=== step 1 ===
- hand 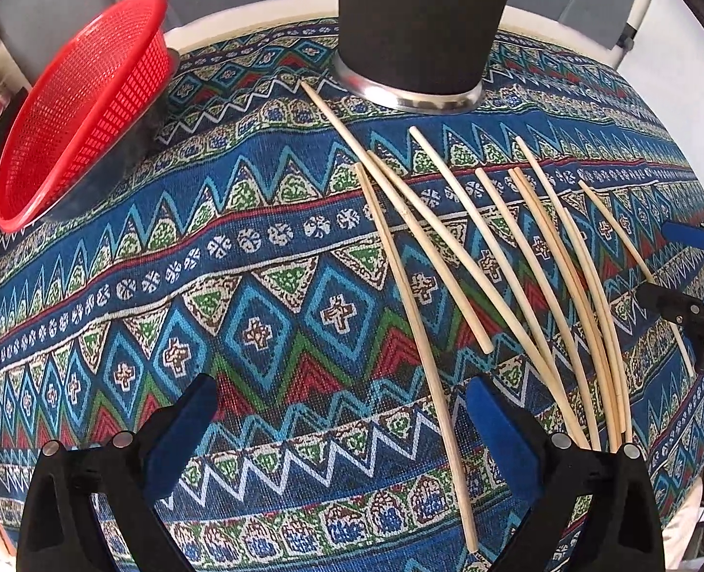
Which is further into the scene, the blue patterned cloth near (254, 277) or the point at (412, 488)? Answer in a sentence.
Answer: When the blue patterned cloth near (254, 277) and the point at (412, 488) are compared by camera distance, the farther is the blue patterned cloth near (254, 277).
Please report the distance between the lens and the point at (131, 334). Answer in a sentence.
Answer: The distance from the camera to the point at (131, 334) is 11.6 cm.
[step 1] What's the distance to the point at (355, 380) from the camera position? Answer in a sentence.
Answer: From the lens, the point at (355, 380) is about 11.6 cm away.
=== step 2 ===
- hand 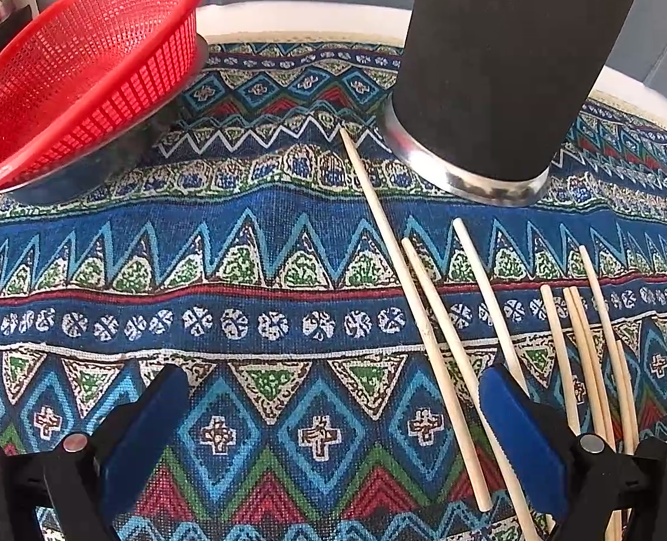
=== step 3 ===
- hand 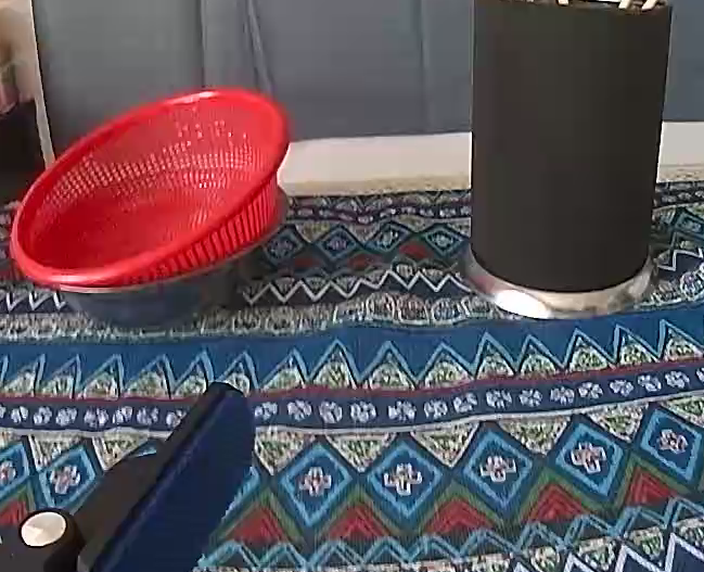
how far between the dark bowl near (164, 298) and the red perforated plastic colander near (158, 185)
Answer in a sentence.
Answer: The direct distance between the dark bowl near (164, 298) and the red perforated plastic colander near (158, 185) works out to 13.8 cm.
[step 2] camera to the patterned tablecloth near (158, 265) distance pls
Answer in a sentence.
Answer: Looking through the camera, the patterned tablecloth near (158, 265) is about 14.3 cm away.
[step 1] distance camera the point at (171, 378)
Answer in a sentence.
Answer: The range from the camera to the point at (171, 378) is 11.0 cm.
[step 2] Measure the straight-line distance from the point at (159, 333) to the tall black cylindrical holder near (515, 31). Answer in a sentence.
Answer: The estimated distance from the tall black cylindrical holder near (515, 31) to the point at (159, 333) is 18.6 cm.
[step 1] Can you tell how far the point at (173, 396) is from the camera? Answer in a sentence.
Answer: Relative to the camera, the point at (173, 396) sits at a depth of 10.8 cm.
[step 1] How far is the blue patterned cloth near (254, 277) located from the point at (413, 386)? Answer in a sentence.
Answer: The distance of the blue patterned cloth near (254, 277) from the point at (413, 386) is about 8.2 cm.
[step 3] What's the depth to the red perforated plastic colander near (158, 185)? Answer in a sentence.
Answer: Along the camera's viewing axis, the red perforated plastic colander near (158, 185) is 44.8 cm out.
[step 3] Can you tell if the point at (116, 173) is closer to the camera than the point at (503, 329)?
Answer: no
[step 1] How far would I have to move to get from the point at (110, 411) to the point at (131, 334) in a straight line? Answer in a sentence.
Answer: Between the point at (110, 411) and the point at (131, 334), the distance is 4.2 cm.
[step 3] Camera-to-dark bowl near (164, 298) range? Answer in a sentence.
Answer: The depth at the dark bowl near (164, 298) is 33.9 cm.
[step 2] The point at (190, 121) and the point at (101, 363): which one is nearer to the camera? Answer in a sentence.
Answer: Comparing the point at (190, 121) and the point at (101, 363), the smaller distance from the camera belongs to the point at (101, 363).
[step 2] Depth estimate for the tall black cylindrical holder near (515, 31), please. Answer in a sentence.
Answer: Along the camera's viewing axis, the tall black cylindrical holder near (515, 31) is 11.0 cm out.
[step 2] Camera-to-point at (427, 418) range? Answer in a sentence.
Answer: The distance between the lens and the point at (427, 418) is 12.0 cm.
